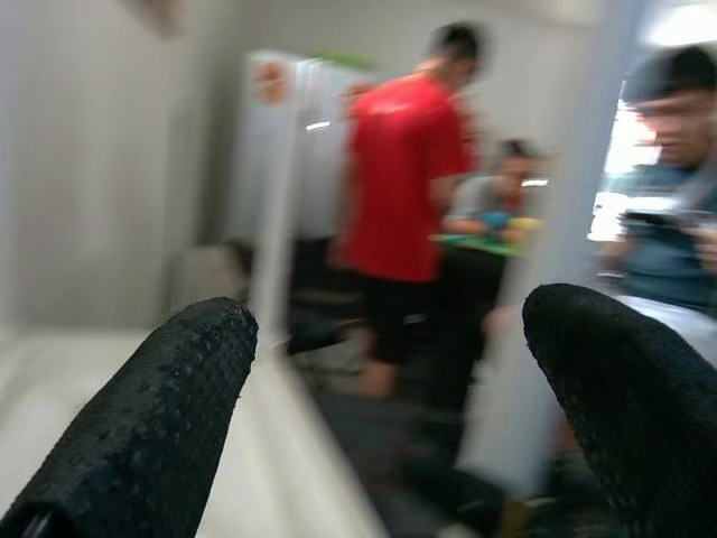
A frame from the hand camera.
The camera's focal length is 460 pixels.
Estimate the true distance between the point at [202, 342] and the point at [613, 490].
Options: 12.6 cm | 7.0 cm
7.0 cm

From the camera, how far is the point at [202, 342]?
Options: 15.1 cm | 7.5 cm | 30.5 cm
7.5 cm

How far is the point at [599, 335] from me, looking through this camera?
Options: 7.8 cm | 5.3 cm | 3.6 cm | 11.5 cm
7.8 cm

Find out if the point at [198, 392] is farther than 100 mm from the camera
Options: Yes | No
No

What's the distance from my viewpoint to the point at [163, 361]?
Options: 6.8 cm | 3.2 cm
6.8 cm

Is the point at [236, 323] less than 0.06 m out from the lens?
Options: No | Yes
No

